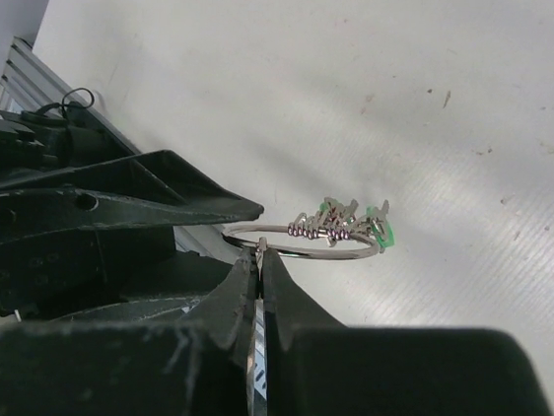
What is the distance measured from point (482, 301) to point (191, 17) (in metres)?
0.44

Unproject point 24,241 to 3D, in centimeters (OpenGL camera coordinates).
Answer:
(-11.9, -1.6, -17.5)

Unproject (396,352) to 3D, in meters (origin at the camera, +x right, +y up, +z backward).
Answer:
(0.010, -0.012, -0.033)

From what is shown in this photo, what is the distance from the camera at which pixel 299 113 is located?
402mm

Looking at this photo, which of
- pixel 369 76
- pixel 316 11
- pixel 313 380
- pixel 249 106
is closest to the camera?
pixel 313 380

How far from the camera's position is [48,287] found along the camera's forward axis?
18.6 centimetres

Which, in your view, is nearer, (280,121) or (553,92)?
(553,92)

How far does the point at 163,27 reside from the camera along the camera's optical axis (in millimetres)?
489

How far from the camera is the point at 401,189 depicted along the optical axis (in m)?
0.35

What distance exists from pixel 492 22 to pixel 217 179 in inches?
12.05

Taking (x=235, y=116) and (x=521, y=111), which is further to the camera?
(x=235, y=116)

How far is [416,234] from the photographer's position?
0.35 meters

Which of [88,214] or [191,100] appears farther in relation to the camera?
[191,100]

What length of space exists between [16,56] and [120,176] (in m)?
0.63

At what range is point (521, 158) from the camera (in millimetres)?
312

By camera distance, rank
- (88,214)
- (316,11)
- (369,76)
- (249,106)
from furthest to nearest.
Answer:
(249,106), (316,11), (369,76), (88,214)

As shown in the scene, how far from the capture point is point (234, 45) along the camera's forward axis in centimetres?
43.8

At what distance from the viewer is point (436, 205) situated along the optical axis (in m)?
0.34

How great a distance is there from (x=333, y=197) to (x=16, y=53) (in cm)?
63.4

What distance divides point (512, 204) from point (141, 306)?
29.2 centimetres

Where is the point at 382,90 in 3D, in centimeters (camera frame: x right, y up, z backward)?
(9.9, 11.0, -36.2)

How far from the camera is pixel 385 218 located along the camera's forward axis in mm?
357

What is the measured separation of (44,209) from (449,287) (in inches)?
12.35
